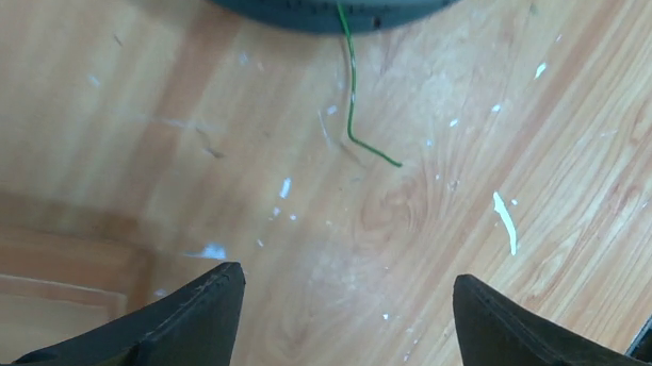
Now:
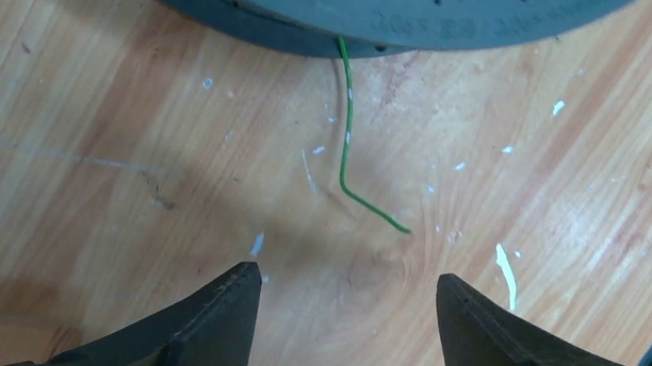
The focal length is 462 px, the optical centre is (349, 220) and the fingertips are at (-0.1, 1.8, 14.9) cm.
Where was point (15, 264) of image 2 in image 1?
[109, 200]
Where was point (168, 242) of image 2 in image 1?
[217, 184]
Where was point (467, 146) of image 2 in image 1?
[458, 105]
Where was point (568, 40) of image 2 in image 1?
[544, 10]
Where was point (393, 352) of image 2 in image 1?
[405, 287]
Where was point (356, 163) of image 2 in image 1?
[362, 120]
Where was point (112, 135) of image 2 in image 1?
[175, 102]
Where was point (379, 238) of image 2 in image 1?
[386, 184]
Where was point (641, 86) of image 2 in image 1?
[622, 48]
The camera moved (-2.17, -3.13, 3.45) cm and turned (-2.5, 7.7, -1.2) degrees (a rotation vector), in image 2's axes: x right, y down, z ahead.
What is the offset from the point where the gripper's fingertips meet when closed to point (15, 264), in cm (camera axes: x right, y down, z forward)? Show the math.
Same point in image 1: (109, 200)
Lens distortion: small
Corrected for the turn = (109, 200) rotated by (2.5, -7.7, 1.2) degrees = (23, 171)
Parallax in y = 171 - 264 = -93 px
Pixels from centre = 171 - 220 = -49 px
Depth = (focal length · move down - pixels from centre · move ahead) / parallax = (462 · (-3.13) - (-49) · 3.45) / (-93) = (-1446.06 - (-169.05)) / (-93) = -1277.01 / (-93) = 13.7 cm
Right of the camera = (x - centre x) · depth / focal length = (15 - 349) · 13.7 / 462 = -9.9 cm
Down from the camera = (y - centre y) · depth / focal length = (264 - 220) · 13.7 / 462 = 1.3 cm
Offset = (right, down, depth) - fingertips = (-9.9, 1.3, 13.7) - (-0.1, 1.8, 14.9) = (-9.8, -0.5, -1.2) cm
Between the fingers? no
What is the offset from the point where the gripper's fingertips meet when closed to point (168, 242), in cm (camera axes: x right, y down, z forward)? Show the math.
Same point in image 1: (217, 184)
Lens distortion: small
Corrected for the turn = (217, 184) rotated by (2.5, -7.7, 1.2) degrees = (147, 158)
Parallax in y = 158 - 242 = -84 px
Pixels from centre = 158 - 220 = -62 px
Depth = (focal length · move down - pixels from centre · move ahead) / parallax = (462 · (-3.13) - (-62) · 3.45) / (-84) = (-1446.06 - (-213.9)) / (-84) = -1232.16 / (-84) = 14.7 cm
Right of the camera = (x - centre x) · depth / focal length = (168 - 349) · 14.7 / 462 = -5.8 cm
Down from the camera = (y - centre y) · depth / focal length = (242 - 220) · 14.7 / 462 = 0.7 cm
Offset = (right, down, depth) - fingertips = (-5.8, 0.7, 14.7) - (-0.1, 1.8, 14.9) = (-5.7, -1.1, -0.2) cm
Between the fingers? no
